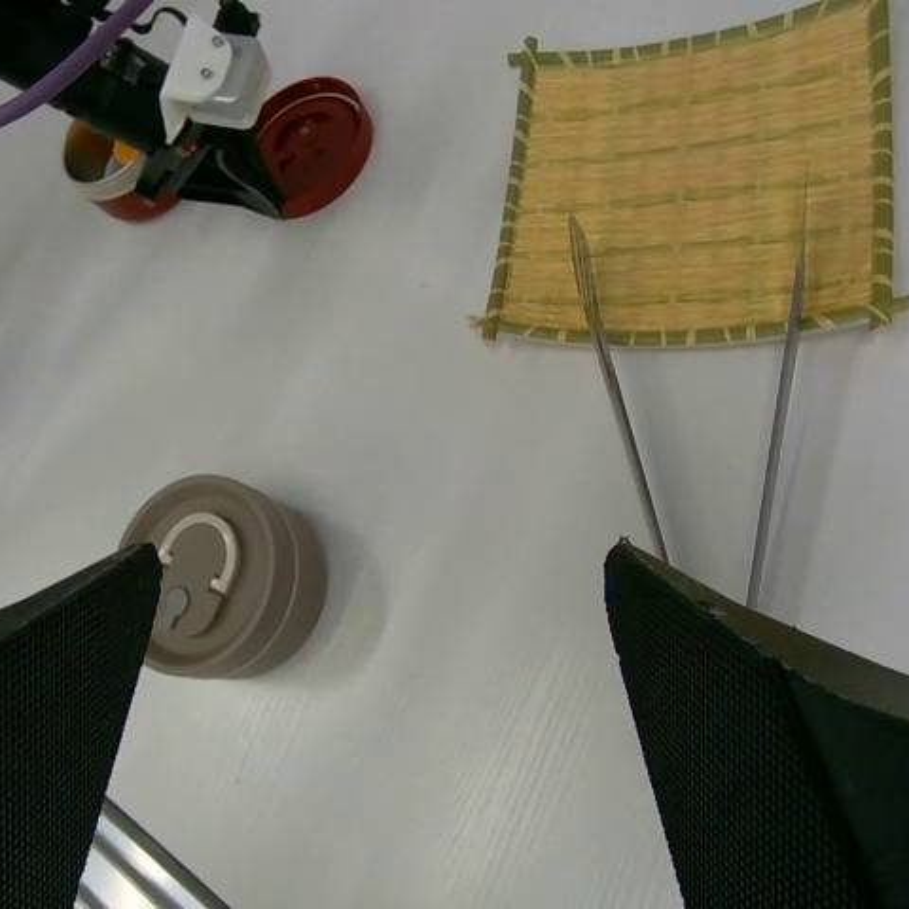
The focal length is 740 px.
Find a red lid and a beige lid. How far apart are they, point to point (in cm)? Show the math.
Red lid: pixel (315, 127), depth: about 57.1 cm
Beige lid: pixel (245, 567), depth: about 41.6 cm
Gap across the image: about 31.8 cm
Depth gap = 57.1 - 41.6 = 15.5 cm
Distance = sqrt(gap across the image^2 + depth gap^2) = sqrt(31.8^2 + 15.5^2) = 35.4 cm
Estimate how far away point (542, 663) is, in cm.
38.8
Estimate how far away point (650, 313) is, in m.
0.416
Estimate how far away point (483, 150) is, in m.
0.508
